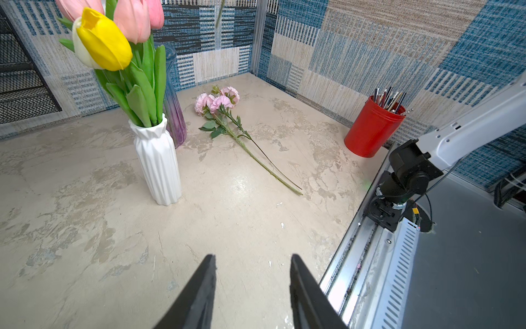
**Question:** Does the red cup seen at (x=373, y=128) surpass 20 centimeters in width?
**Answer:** no

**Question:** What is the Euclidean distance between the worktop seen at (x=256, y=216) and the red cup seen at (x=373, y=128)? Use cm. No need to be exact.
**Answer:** Roughly 43 centimeters.

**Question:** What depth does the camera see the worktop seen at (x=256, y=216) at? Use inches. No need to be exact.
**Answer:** Maybe 16 inches.

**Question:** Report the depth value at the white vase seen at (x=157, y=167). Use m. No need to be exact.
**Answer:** Its depth is about 0.31 meters.

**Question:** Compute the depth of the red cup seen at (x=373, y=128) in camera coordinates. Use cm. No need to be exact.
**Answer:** It's about 55 centimeters away.

